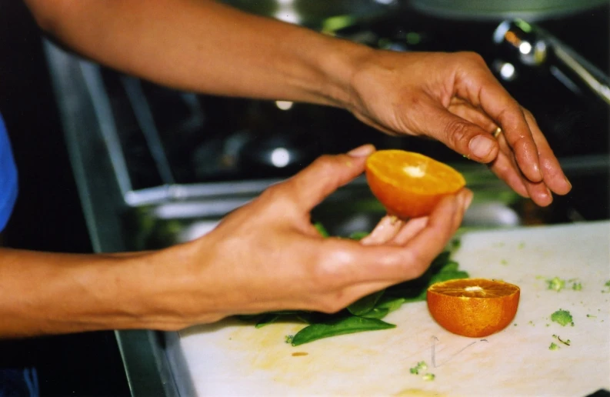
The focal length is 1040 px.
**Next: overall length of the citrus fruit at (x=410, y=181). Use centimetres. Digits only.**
6.7

